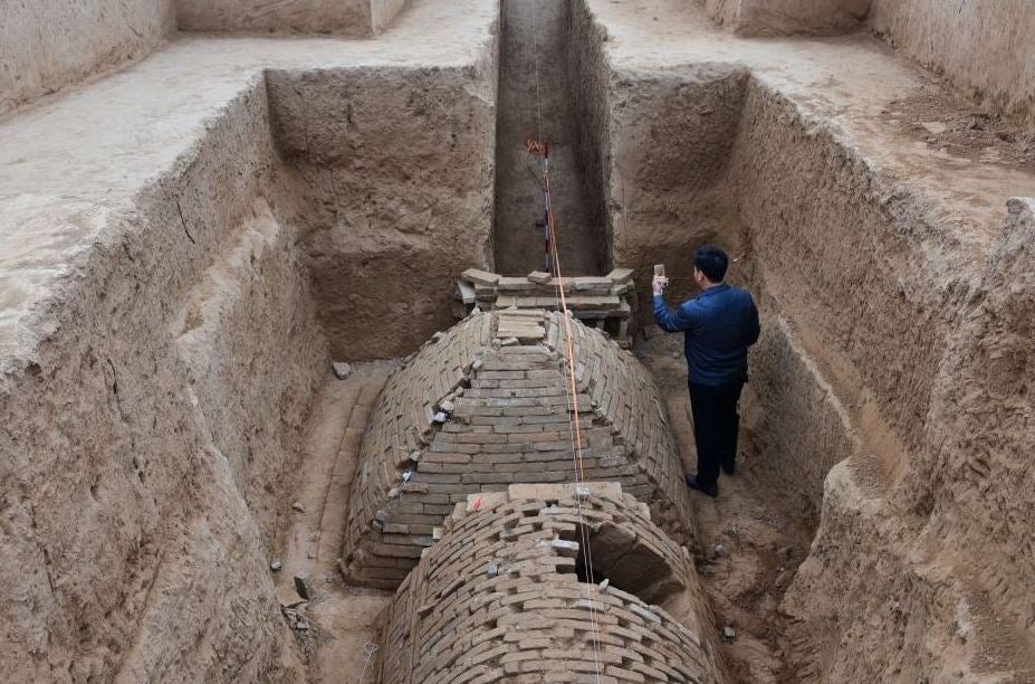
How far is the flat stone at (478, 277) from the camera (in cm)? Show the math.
Opposite edges: (460, 273), (498, 282)
Real size ≈ 26.3 cm
Size in pixels = √((498 − 460)² + (282 − 273)²) = 39 px
Focal length ≈ 870 px
Depth = focal length × real size / size in pixels = 870 × 26.3 / 39 = 586.7 cm
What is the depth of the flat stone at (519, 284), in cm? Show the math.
Opposite edges: (497, 284), (535, 284)
Real size ≈ 24.5 cm
Size in pixels = 535 − 497 = 38 px
Depth = focal length × real size / size in pixels = 870 × 24.5 / 38 = 560.9 cm
